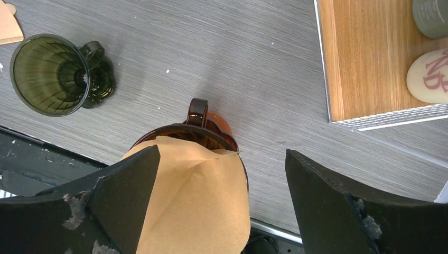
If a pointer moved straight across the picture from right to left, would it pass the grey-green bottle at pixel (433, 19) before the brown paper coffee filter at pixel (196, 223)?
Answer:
yes
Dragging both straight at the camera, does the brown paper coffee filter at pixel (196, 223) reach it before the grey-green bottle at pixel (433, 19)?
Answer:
yes
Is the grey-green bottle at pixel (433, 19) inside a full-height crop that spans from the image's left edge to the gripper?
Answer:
no
